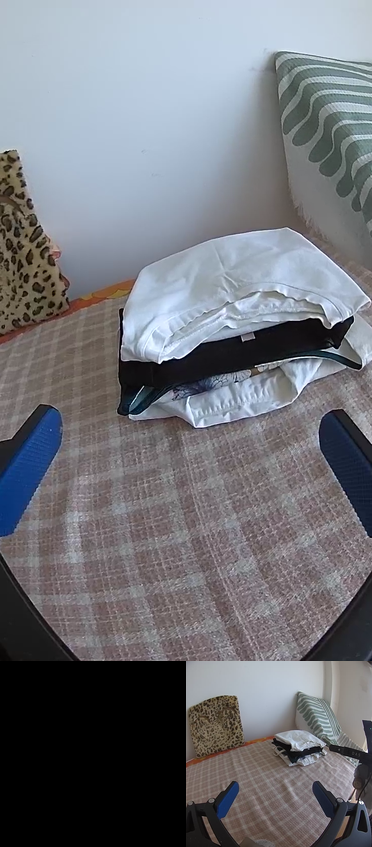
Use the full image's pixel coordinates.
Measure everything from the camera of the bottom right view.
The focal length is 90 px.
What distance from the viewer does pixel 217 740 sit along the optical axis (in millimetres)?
449

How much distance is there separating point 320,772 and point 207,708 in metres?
0.732

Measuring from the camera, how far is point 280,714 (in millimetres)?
741

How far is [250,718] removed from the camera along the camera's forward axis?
1.978 feet

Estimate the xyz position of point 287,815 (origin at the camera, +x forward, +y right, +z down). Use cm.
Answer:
(21.5, 2.7, 18.0)

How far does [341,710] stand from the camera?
3.462ft

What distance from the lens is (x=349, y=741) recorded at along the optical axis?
34.15 inches

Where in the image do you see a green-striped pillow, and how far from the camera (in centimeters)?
(317,718), 69.0 centimeters

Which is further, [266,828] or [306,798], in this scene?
[306,798]

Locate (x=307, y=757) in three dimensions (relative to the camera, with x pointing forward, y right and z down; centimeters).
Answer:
(42.5, 14.2, 1.8)

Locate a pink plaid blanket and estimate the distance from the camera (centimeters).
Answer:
(263, 789), 28.6 centimeters

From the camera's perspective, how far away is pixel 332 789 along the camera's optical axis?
292 mm

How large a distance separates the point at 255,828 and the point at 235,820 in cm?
6.5

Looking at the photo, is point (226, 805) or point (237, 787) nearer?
point (226, 805)

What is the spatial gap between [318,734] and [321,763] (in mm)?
366

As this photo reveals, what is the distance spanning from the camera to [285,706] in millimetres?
724

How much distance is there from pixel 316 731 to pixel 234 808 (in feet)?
2.549

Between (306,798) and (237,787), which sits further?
(306,798)

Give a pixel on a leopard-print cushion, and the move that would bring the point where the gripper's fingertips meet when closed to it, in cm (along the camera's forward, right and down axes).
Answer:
[216, 727], offset (29.8, -38.4, -20.9)

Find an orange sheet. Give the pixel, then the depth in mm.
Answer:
(256, 740), 623 mm

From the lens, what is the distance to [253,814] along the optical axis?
20.5 cm
